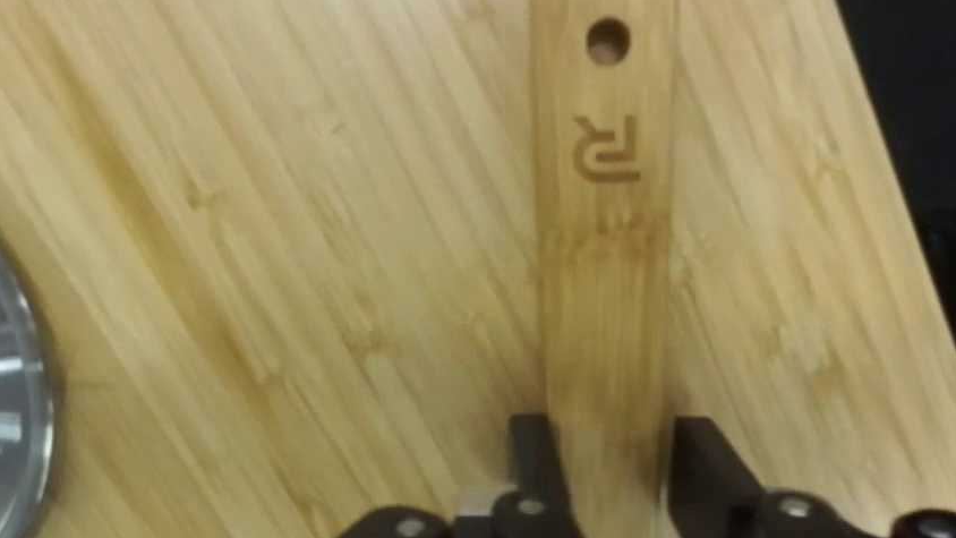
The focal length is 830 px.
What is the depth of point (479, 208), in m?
0.162
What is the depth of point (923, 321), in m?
0.166
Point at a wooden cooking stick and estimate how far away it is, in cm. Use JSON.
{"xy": [602, 11], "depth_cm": 13.7}
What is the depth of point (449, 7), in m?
0.152
